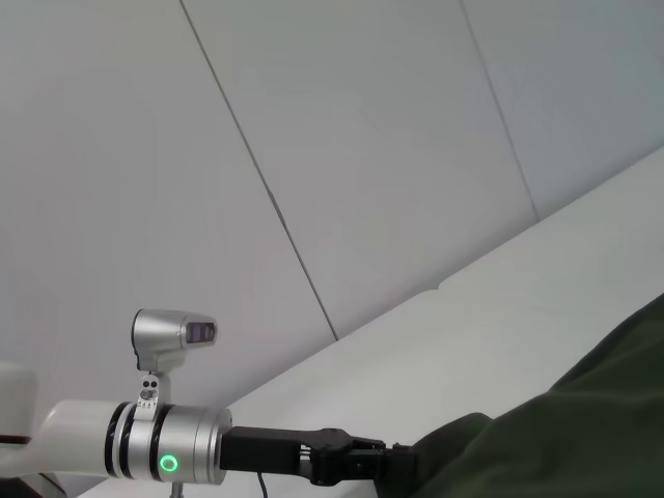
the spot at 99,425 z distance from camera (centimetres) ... 45.4
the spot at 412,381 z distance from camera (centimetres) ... 66.9
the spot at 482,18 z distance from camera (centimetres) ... 94.8
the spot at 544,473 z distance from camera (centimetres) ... 42.7
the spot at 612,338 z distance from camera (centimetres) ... 56.8
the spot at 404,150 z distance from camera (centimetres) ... 92.6
